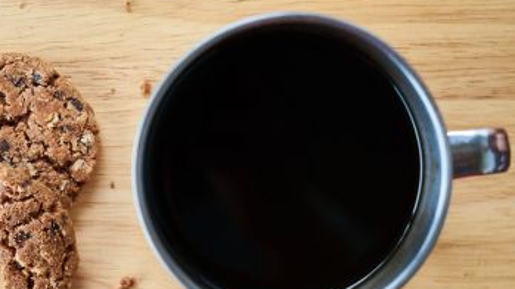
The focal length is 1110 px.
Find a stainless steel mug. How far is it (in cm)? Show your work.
Pixel: (431, 179)
Edge pixels: (145, 232), (508, 140)
Size in pixels = √((508 − 145)² + (232 − 140)²) = 374 px
Real size ≈ 10.2 cm
Distance from the camera = focal length × real size / size in pixels = 1110 × 10.2 / 374 = 30.3 cm
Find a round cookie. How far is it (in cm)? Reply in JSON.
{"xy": [8, 126], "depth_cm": 36.1}
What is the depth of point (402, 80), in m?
0.306
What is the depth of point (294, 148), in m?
0.317
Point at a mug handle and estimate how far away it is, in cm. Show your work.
Pixel: (480, 151)
Edge pixels: (452, 154), (509, 149)
Size in pixels = √((509 − 452)² + (154 − 149)²) = 57 px
Real size ≈ 1.6 cm
Distance from the camera = focal length × real size / size in pixels = 1110 × 1.6 / 57 = 31.2 cm
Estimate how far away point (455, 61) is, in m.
0.367
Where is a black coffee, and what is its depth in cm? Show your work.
Pixel: (282, 165)
Edge pixels: (194, 274), (368, 59)
Size in pixels = √((368 − 194)² + (274 − 59)²) = 277 px
Real size ≈ 7.9 cm
Distance from the camera = focal length × real size / size in pixels = 1110 × 7.9 / 277 = 31.7 cm
